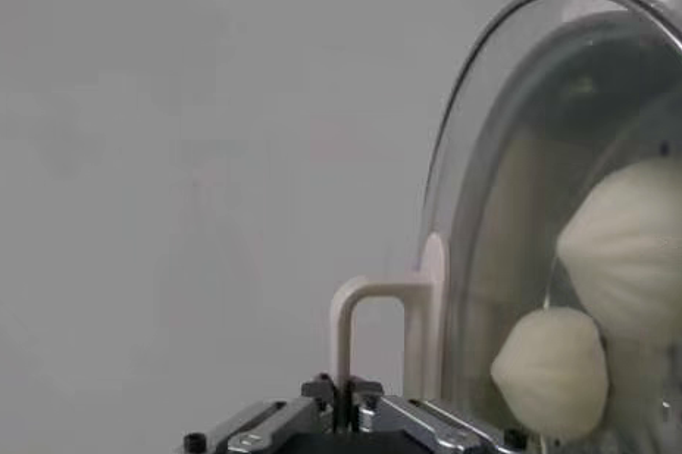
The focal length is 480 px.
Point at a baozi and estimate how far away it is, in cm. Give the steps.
Location: (550, 369)
Edge pixels: (538, 310), (561, 438)
Apparent span = √((561 − 538)² + (438 − 310)²) = 130 px
Real span ≈ 7.2 cm
Depth = focal length × real span ÷ apparent span = 480 × 7.2 ÷ 130 = 26.6 cm
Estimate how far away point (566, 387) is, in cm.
25.6
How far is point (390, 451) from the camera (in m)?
0.16
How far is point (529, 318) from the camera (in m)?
0.29
